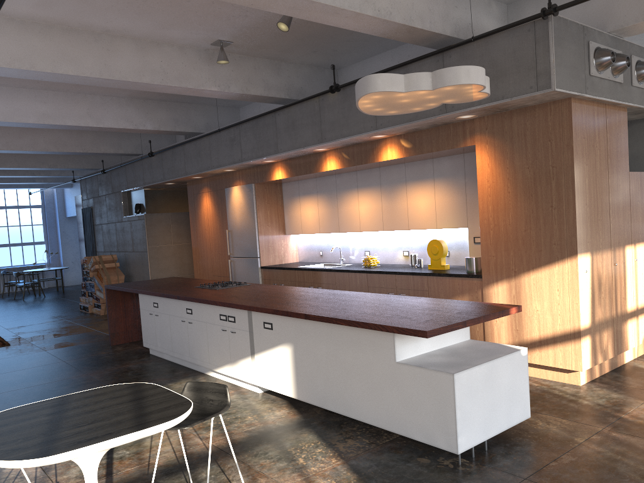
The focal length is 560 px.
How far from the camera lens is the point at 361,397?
445 cm

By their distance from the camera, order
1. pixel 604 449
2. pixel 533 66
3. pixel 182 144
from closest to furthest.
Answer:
pixel 604 449 → pixel 533 66 → pixel 182 144

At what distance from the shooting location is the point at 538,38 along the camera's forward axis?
477 cm

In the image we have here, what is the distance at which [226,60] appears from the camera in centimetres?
673

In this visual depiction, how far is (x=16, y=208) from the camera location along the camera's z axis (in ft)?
64.5

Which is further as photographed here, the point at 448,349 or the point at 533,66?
the point at 533,66

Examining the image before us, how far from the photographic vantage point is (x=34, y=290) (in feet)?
56.6

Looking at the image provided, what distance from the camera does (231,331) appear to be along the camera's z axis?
5959 millimetres

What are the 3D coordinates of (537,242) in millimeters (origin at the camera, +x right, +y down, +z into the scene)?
(1884, -110, 5473)

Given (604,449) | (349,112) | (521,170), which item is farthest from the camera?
(349,112)

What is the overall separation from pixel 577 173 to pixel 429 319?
2.23 m

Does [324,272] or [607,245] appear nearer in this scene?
[607,245]

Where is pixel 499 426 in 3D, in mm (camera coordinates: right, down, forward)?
(1123, 1257, 4059)

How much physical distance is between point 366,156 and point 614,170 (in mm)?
2936

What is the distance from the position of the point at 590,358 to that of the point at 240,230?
6.17 meters

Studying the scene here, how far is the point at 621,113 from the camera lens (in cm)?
576

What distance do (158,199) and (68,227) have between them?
10113mm

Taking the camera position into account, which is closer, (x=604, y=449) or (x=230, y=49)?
(x=604, y=449)

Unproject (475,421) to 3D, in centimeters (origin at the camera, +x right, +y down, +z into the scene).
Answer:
(90, 116, 387)

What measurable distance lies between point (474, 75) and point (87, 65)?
4300 millimetres

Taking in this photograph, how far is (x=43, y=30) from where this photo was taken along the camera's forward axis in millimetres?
5755

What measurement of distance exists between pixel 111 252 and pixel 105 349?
578 cm

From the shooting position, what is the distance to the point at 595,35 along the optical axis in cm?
517
